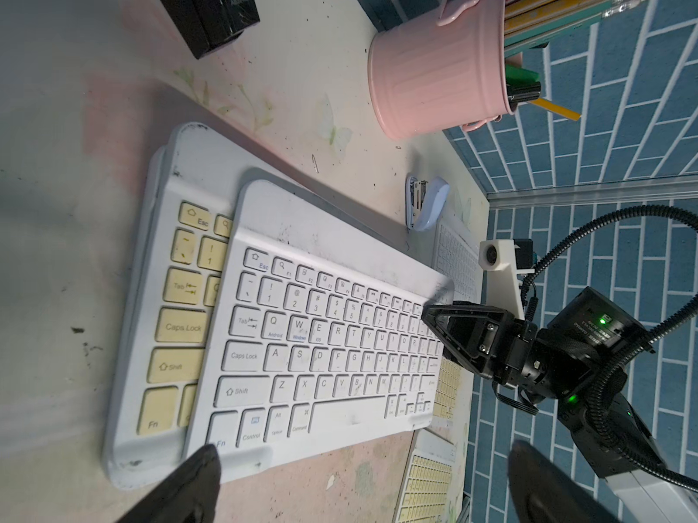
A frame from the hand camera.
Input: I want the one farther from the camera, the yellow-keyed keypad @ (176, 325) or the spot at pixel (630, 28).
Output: I think the spot at pixel (630, 28).
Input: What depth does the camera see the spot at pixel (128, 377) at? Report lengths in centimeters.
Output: Estimated at 12.3 cm.
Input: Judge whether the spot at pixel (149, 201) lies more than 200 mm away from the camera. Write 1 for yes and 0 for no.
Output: 0
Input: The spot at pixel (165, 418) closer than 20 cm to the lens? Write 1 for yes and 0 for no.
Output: 1
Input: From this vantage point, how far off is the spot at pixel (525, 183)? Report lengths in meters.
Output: Estimated at 0.652 m.
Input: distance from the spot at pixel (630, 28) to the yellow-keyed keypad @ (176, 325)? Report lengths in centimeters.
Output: I'd say 45.7 cm.
